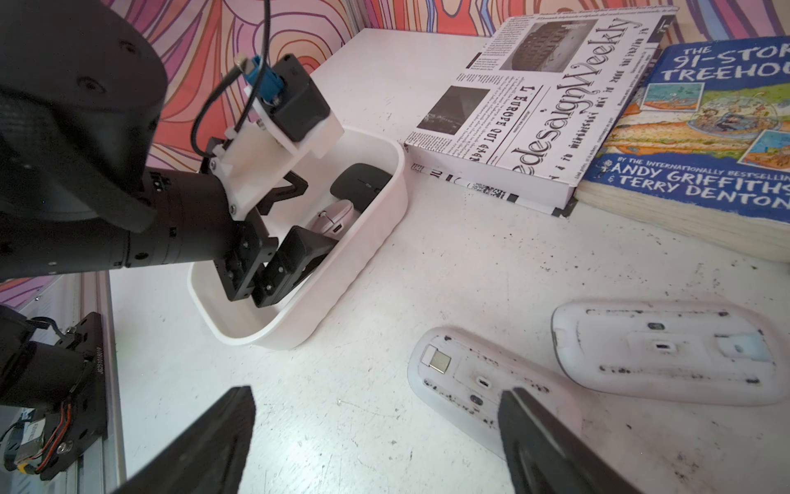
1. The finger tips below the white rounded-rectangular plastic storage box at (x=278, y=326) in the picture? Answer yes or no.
Yes
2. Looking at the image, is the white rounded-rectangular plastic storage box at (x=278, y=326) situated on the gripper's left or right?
Left
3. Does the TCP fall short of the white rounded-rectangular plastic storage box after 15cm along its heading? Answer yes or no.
No
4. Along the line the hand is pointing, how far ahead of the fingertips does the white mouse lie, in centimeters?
19.6cm
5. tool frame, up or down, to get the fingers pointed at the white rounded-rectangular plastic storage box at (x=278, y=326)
Down
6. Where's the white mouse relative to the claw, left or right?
Left
